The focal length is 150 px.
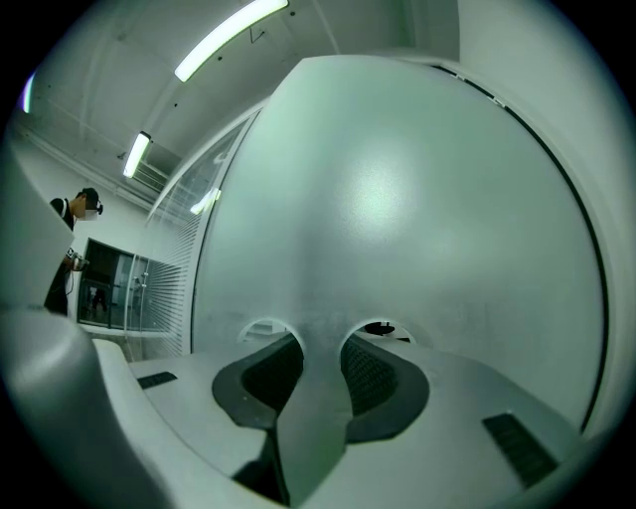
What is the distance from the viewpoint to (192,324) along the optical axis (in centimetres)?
40.5

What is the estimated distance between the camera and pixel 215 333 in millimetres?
348

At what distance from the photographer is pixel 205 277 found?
428mm

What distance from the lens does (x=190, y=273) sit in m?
0.476

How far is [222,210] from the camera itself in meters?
0.498
